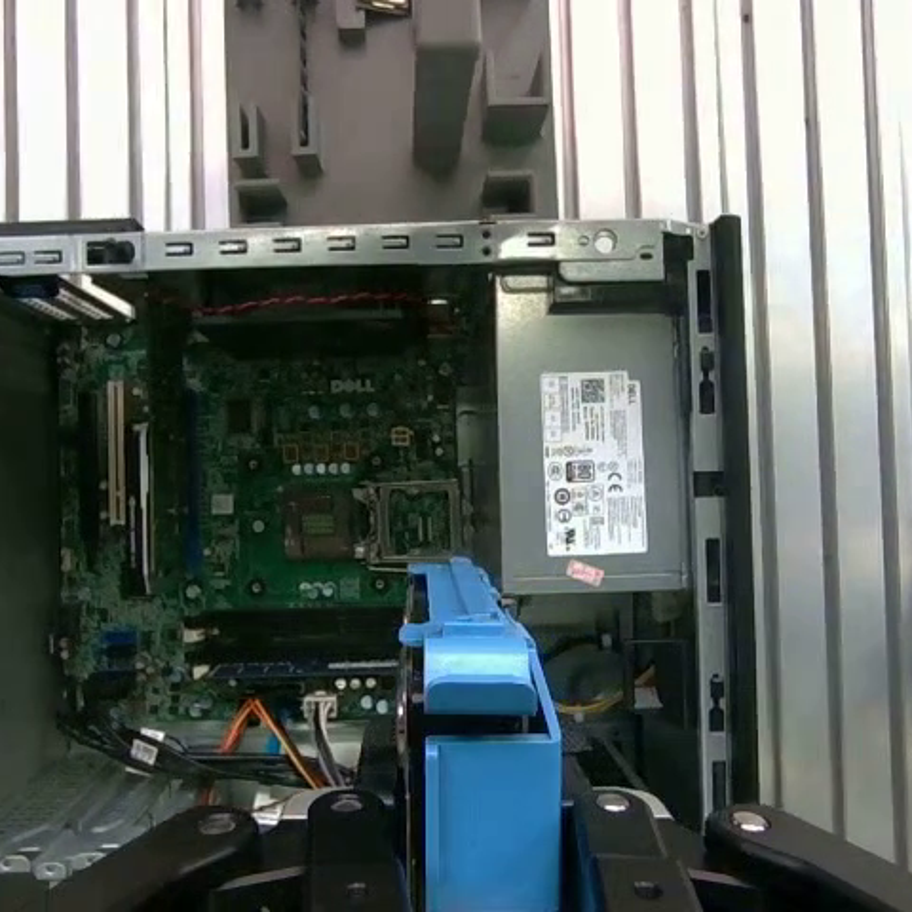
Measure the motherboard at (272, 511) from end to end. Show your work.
Real size ~ 24.4 cm
Endpoints: (64, 514), (466, 509)
Size in the image = sqrt((466 - 64)**2 + (514 - 509)**2) = 402 px
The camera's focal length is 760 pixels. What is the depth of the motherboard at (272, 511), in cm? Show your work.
Depth = focal length * real size / size in the image = 760 * 24.4 / 402 = 46.1 cm
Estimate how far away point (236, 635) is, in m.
0.449
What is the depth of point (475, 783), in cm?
11.7
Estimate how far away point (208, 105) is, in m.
0.484
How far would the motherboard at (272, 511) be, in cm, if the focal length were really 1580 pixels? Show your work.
Depth = focal length * real size / size in the image = 1580 * 24.4 / 402 = 95.9 cm
